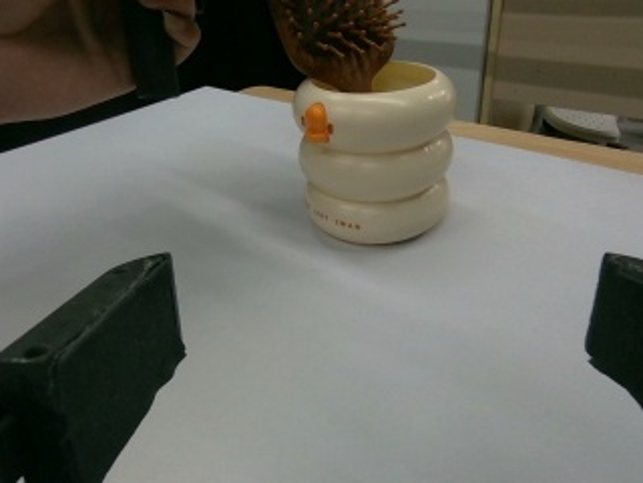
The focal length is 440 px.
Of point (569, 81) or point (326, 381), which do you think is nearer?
point (326, 381)

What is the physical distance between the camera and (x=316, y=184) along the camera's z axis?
0.281 meters

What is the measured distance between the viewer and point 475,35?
4.348 ft

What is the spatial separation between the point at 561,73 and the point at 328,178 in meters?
1.292

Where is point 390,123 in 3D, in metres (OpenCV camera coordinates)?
(0.039, -0.065, 0.240)

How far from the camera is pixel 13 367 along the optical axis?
0.057m

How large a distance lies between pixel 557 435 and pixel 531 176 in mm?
239

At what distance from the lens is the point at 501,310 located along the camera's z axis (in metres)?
0.233

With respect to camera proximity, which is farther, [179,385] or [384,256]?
[384,256]

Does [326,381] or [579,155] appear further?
[579,155]

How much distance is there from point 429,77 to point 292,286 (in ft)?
0.507

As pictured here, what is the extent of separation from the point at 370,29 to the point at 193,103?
39.3 cm

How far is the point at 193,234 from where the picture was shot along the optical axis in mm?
324

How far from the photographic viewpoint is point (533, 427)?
6.96 inches

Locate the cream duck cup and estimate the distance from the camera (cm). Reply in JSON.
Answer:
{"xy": [376, 151], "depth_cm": 25.1}

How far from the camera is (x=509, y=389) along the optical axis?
0.632ft

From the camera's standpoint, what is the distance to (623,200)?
0.312m

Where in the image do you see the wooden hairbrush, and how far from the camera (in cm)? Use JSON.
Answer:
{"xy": [338, 37], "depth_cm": 26.0}

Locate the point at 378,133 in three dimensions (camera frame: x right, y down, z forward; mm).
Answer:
(32, -60, 242)
